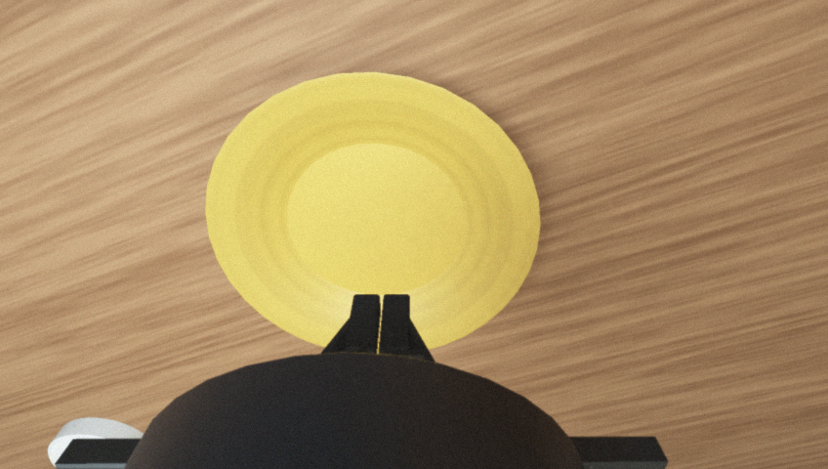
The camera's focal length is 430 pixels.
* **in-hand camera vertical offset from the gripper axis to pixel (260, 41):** Up: 5.6 cm.
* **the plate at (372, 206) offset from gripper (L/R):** Left: 1.7 cm.
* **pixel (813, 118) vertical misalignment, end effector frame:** Up: 1.4 cm.
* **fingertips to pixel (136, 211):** 23.3 cm.
